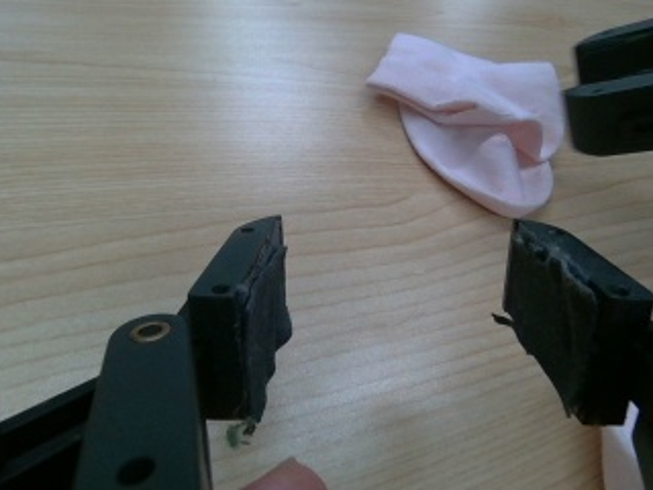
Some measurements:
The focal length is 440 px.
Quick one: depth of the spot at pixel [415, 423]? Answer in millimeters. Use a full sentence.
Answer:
The estimated depth of the spot at pixel [415, 423] from the camera is 121 millimeters.
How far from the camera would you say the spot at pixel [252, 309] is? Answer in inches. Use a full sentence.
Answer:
From the lens, the spot at pixel [252, 309] is about 2.9 inches away.
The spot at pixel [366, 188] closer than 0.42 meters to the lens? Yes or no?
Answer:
yes
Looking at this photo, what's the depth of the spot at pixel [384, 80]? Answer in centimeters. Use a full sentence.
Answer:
The distance from the camera to the spot at pixel [384, 80] is 19.8 centimeters.
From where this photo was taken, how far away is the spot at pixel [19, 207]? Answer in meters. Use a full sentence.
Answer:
Measured from the camera, the spot at pixel [19, 207] is 0.141 meters away.
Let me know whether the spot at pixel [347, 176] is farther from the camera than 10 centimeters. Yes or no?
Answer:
yes
